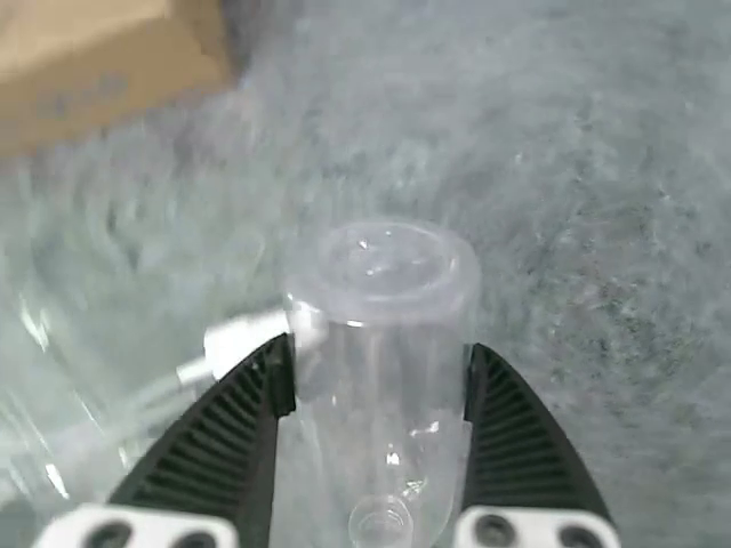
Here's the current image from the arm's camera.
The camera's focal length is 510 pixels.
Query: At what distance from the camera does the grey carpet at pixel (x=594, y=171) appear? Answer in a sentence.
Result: The depth is 0.202 meters.
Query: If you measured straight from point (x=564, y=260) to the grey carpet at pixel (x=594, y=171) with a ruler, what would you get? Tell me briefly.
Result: Just about 0.037 meters.
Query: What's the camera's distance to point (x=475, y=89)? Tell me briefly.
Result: Maybe 0.211 meters.
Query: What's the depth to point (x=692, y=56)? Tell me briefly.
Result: Roughly 0.204 meters.
